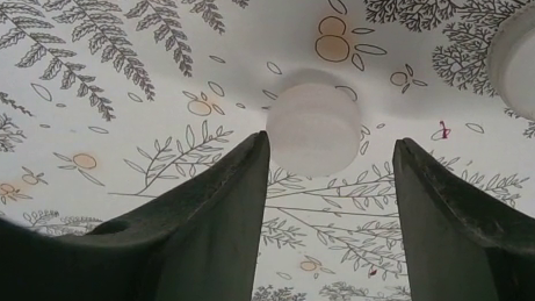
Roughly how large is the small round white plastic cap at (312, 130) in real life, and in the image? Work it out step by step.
True span ≈ 3.0 cm
Edge pixels: (267, 130), (360, 130)
Apparent span = 360 − 267 = 93 px
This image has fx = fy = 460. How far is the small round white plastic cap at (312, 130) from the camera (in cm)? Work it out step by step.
Depth = focal length × true span / apparent span = 460 × 3.0 / 93 = 14.8 cm
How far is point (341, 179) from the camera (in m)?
0.178
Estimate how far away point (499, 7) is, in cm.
13.5
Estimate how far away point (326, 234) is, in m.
0.198
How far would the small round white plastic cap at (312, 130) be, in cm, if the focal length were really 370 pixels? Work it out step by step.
Depth = focal length × true span / apparent span = 370 × 3.0 / 93 = 11.9 cm
